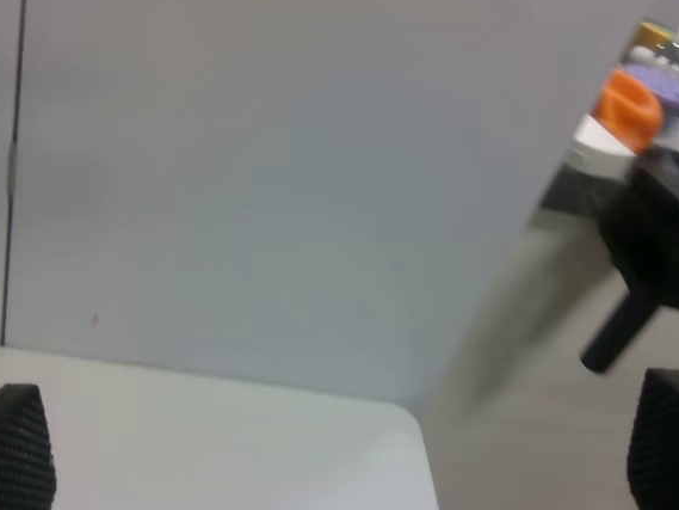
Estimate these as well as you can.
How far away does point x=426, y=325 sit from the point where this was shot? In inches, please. 24.1
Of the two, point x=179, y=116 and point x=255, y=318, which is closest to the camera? point x=179, y=116
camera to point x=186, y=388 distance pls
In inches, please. 24.7
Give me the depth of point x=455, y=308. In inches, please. 23.7
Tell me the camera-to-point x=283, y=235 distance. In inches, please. 21.3
